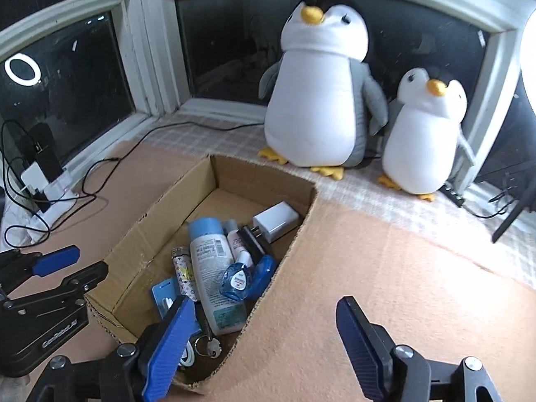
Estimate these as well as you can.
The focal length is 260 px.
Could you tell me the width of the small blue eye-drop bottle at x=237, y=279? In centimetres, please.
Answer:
2.7 cm
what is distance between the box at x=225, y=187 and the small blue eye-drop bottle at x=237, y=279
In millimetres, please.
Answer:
178 mm
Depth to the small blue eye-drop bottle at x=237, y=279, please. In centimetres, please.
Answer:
24.8 cm
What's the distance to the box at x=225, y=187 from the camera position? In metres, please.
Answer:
0.381 m
